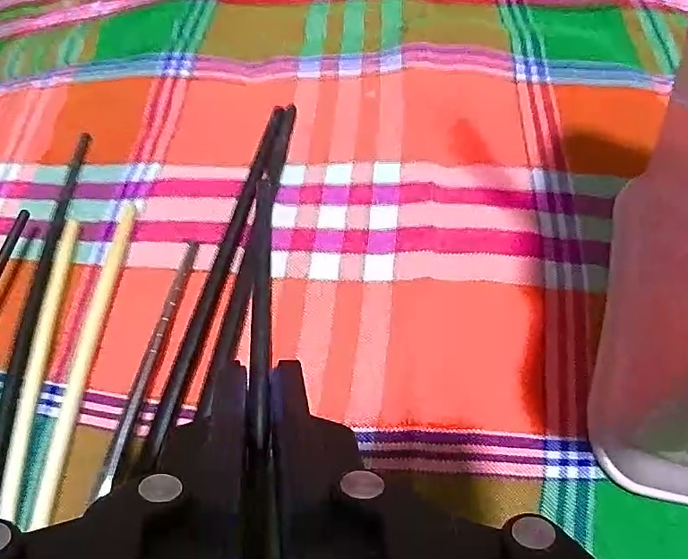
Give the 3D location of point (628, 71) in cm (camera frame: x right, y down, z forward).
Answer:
(11.4, -7.7, 18.4)

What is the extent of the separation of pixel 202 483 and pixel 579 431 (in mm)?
94

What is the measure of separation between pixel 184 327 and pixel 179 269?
19 millimetres

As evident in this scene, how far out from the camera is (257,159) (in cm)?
17.8

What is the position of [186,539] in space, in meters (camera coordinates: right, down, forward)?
(-0.021, 0.037, 0.070)

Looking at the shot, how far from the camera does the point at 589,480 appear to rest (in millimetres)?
120

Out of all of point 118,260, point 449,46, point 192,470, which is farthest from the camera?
point 449,46

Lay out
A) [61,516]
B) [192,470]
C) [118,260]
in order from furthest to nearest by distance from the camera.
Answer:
[118,260] > [61,516] > [192,470]

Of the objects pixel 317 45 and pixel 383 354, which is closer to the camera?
pixel 383 354

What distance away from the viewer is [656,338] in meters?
0.101

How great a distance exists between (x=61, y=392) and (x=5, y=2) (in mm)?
284

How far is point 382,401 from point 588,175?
3.85 inches

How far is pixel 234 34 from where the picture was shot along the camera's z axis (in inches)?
8.32

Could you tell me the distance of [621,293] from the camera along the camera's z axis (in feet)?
0.442

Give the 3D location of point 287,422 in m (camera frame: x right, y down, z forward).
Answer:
(-0.010, 0.026, 0.097)

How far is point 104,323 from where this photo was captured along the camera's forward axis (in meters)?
0.153

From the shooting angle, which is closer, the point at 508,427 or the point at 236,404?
the point at 236,404

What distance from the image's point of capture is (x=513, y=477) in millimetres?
123

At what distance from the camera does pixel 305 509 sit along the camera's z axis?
7.9cm

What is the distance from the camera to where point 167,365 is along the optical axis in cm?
14.6

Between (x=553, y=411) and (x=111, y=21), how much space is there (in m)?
0.247

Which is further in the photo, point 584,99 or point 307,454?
point 584,99

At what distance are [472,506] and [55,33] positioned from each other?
0.901ft
